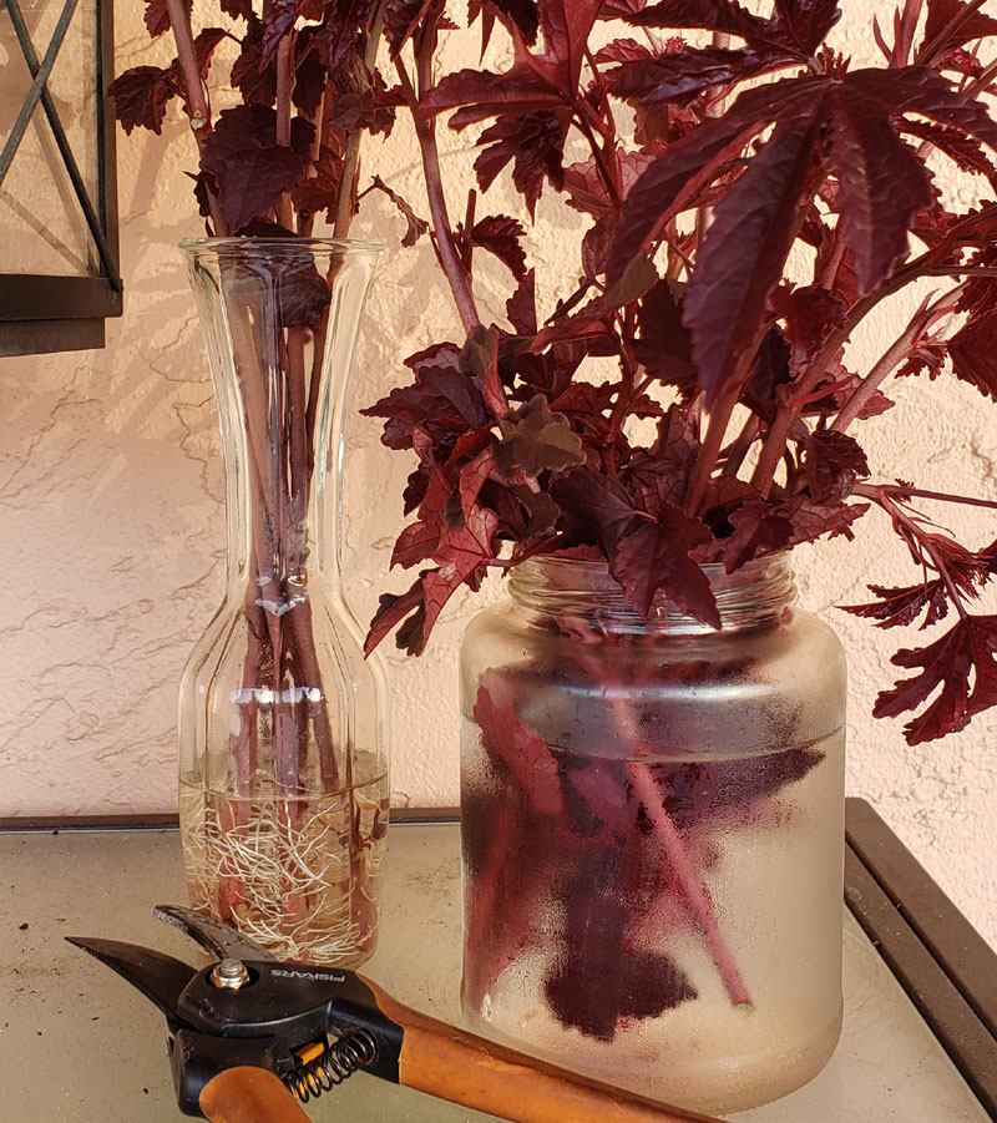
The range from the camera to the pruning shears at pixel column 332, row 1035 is 54.4cm.
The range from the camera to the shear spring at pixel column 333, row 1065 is 54.2cm.
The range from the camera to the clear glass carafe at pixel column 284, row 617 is 62.6cm.
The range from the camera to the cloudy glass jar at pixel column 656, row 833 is 53.6cm.
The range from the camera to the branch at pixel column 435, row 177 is 53.9cm.
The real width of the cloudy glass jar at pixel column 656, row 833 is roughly 11.3cm.
